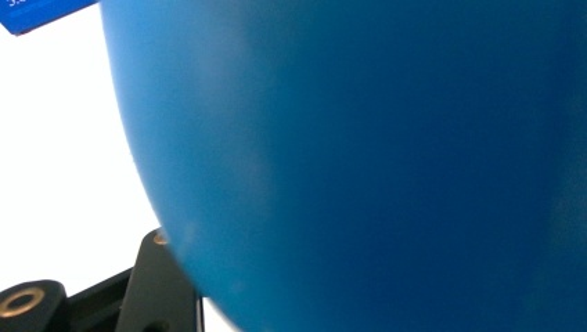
(1) The point at (115, 119) — depth in millimeters?
Solution: 243mm
(2) Find the distance between the point at (69, 49) and the camera. Give it in millimeters.
Solution: 303mm
(3) The point at (28, 271) is how far from the camera in millimeters?
Solution: 180mm
(4) How much deeper does the point at (119, 269) sit in the image than the point at (148, 303) in millimeters?
Solution: 114mm
(5) How far does the camera sit from the point at (83, 287) in millimeters?
Solution: 172mm
(6) Tell me how far into the scene the point at (103, 262) sits, measured from the camera. Give it in millimeters.
Solution: 179mm
